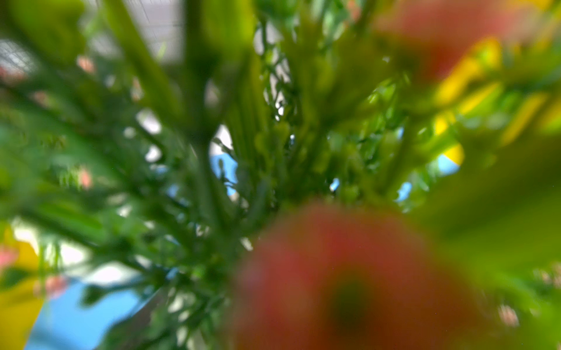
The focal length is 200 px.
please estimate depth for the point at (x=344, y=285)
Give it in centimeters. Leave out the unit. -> 4.2
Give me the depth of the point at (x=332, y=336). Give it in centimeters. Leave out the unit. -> 4.2
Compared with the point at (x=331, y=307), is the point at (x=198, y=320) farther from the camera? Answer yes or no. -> Yes
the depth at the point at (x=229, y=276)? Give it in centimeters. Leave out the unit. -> 6.2
